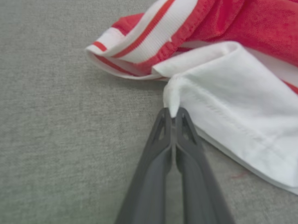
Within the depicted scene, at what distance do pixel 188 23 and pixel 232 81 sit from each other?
1.42 inches

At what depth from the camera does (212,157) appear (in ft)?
0.35

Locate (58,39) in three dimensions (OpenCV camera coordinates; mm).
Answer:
(-66, -54, 155)

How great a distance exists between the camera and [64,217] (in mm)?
91

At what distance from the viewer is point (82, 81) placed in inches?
5.18

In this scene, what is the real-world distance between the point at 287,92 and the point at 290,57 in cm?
1.8

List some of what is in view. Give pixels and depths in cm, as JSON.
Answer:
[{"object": "white sleeve", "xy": [244, 122], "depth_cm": 9.7}]

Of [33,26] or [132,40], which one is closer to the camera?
[132,40]

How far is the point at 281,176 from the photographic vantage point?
0.10m

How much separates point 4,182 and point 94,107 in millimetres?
52

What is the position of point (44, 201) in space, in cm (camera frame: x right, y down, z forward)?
(-4.5, 3.8, 9.5)

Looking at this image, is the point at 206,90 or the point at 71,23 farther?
the point at 71,23

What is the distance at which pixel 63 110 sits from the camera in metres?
0.12

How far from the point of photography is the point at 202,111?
0.10 meters

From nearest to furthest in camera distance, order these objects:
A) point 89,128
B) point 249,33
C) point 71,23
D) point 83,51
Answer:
point 249,33, point 89,128, point 83,51, point 71,23

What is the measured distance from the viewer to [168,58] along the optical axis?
10.4 cm

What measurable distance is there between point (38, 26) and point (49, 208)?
5.37 inches

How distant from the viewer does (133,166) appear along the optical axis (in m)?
0.10
